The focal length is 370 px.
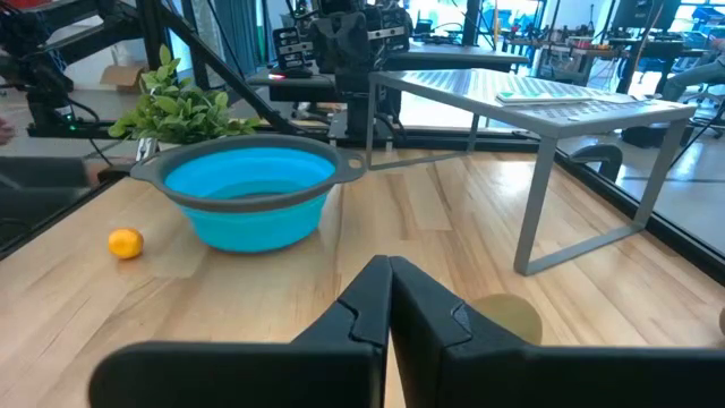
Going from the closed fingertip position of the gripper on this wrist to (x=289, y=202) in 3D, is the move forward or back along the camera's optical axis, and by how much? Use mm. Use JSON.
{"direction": "forward", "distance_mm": 228}

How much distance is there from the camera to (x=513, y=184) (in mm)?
579

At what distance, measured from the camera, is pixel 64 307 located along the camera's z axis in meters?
0.309

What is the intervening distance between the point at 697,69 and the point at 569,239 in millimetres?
3856

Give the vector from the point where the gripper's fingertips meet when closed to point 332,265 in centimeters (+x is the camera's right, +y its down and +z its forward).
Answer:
(-3.8, 4.1, 26.6)

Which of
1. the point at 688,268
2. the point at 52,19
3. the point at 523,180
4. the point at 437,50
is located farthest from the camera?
the point at 437,50

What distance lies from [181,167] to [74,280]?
0.154 m

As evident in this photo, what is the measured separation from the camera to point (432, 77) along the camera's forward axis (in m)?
0.515

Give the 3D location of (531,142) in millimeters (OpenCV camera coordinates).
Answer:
(340, -127, 722)

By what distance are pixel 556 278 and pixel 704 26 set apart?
4320 millimetres

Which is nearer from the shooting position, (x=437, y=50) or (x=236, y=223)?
(x=236, y=223)

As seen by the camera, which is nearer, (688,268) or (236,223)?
(236,223)

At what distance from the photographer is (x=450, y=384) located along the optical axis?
57 millimetres

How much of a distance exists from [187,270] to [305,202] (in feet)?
0.441

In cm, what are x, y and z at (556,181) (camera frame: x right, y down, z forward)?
(32.0, -4.0, 59.5)

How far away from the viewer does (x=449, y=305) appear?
0.239 feet

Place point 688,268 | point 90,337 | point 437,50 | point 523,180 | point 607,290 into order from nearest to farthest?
point 90,337 → point 607,290 → point 688,268 → point 523,180 → point 437,50

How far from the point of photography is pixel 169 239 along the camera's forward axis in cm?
40.5

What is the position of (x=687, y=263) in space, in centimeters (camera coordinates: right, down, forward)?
(35.8, 6.2, 39.8)

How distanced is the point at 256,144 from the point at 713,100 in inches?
175.58

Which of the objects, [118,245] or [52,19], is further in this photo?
[52,19]

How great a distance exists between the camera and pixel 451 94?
402mm

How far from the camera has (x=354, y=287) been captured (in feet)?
0.269

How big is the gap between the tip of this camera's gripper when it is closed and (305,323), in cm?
21.6

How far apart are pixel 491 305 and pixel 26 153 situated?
2.692ft

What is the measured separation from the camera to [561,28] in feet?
11.272

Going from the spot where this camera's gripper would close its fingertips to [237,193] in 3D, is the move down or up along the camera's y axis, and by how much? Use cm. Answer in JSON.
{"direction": "up", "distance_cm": 3.6}
